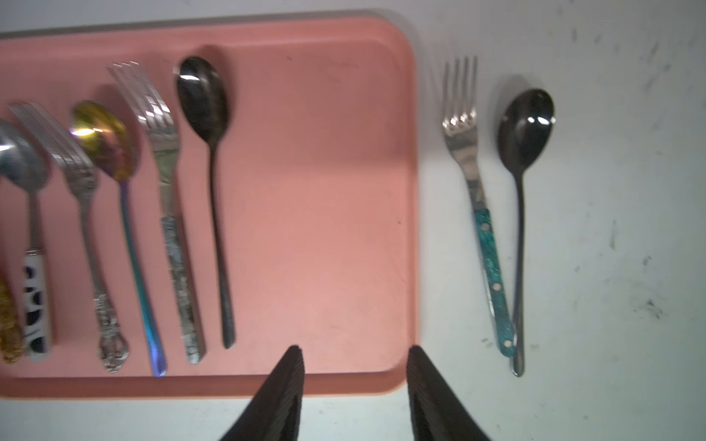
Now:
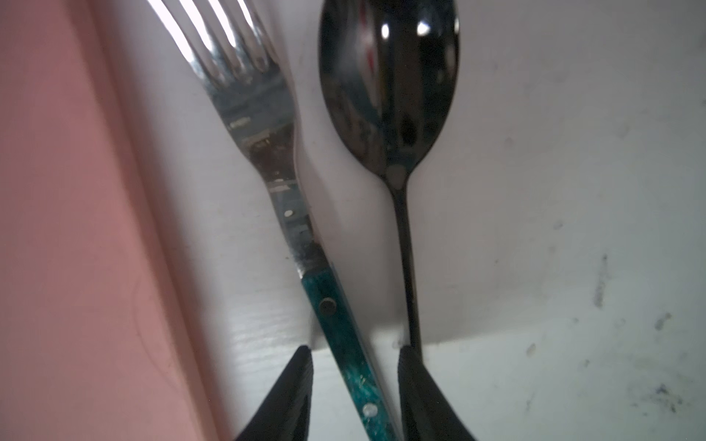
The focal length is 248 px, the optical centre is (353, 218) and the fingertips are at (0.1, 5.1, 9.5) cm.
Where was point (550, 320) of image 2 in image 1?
[587, 253]
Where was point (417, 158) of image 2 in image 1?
[528, 163]
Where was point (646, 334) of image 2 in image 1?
[638, 267]
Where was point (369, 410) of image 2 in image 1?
[496, 287]
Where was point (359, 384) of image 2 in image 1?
[491, 268]
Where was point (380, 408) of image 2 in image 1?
[501, 288]
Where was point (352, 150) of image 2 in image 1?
[502, 160]
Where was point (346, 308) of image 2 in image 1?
[492, 230]
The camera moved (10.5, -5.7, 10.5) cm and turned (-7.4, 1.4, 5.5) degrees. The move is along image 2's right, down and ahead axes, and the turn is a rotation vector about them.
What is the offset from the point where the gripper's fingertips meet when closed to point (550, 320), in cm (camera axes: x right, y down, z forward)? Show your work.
In image 1: (587, 253)
Lens distortion: small
With the camera's turn undone = (587, 253) rotated by (7.4, -1.4, -5.5) degrees = (576, 199)
Disparity in y = 199 − 320 = -121 px
Pixels from centre = 199 − 218 = -19 px
Depth = (focal length × move down − pixels from centre × move ahead) / disparity = (248 × (-5.7) − (-19) × 10.5) / (-121) = (-1413.6 − (-199.5)) / (-121) = -1214.1 / (-121) = 10.0 cm
Right of the camera ≈ 8.0 cm
Down from the camera ≈ 3.9 cm
From the fingertips = (right, down, depth) − fingertips = (8.0, 3.9, 10.0) − (0.1, 5.1, 9.5) = (7.9, -1.2, 0.5) cm
If I closed now, would that point be between the fingertips? no
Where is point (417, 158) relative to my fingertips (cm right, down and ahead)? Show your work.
In image 1: (528, 163)
Lens distortion: small
With the camera's turn undone = (528, 163) rotated by (7.4, -1.4, -5.5) degrees = (518, 113)
Disparity in x = 518 − 417 = 101 px
Pixels from centre = 518 − 353 = 165 px
Depth = (focal length × move right − pixels from centre × move ahead) / disparity = (248 × 10.5 − 165 × 10.5) / 101 = (2604 − 1732.5) / 101 = 871.5 / 101 = 8.6 cm
Right of the camera ≈ 2.2 cm
Down from the camera ≈ -1.9 cm
From the fingertips = (right, down, depth) − fingertips = (2.2, -1.9, 8.6) − (0.1, 5.1, 9.5) = (2.1, -7.0, -0.9) cm
If I closed now, would that point be between the fingertips? no
